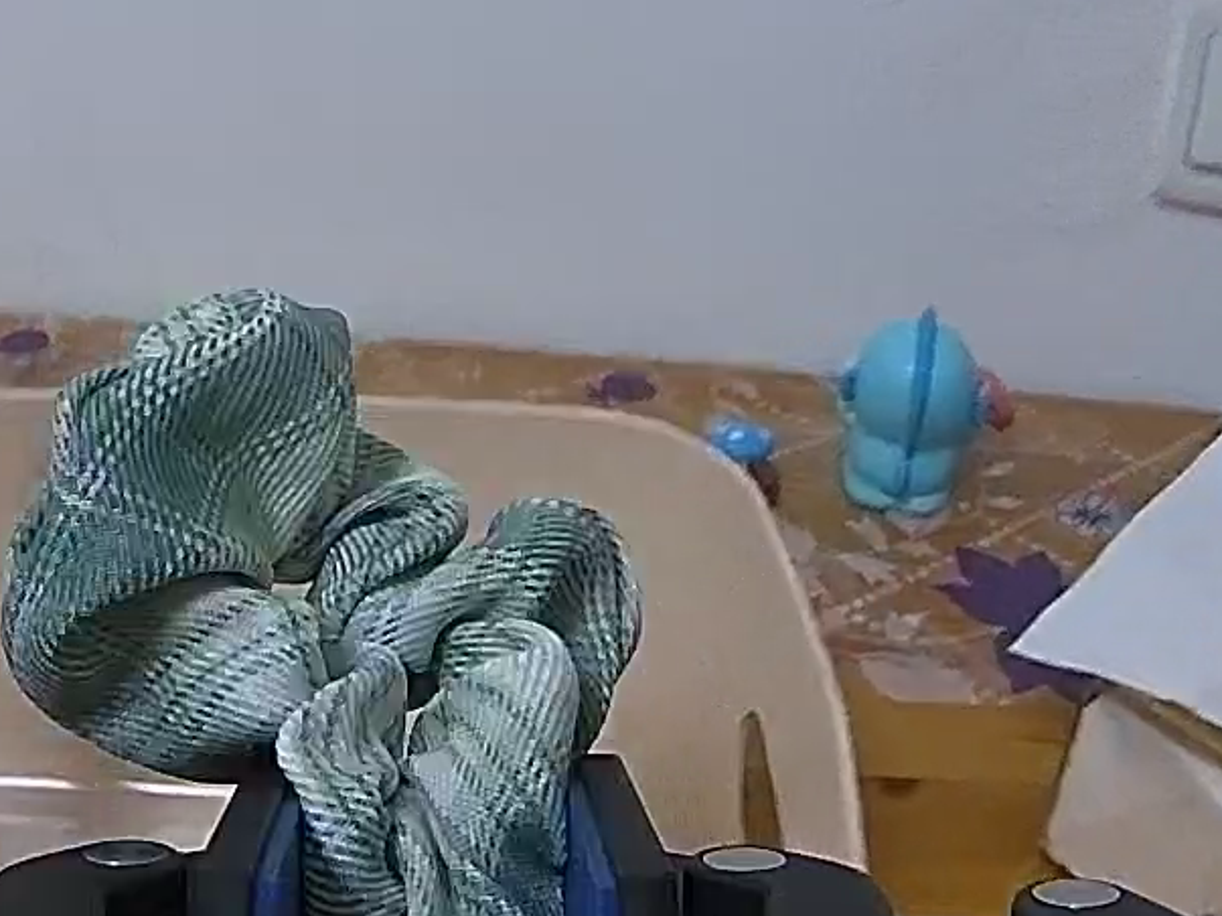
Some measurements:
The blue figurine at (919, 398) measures 4.9 cm across.
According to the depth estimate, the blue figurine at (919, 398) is 48.5 cm from the camera.
